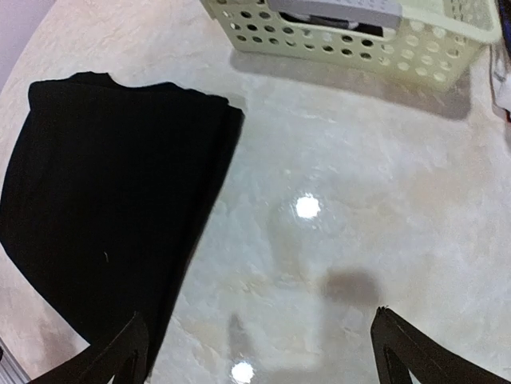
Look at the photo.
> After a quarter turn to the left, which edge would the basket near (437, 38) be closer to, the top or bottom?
Top.
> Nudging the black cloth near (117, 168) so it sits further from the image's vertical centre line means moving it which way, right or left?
Left.
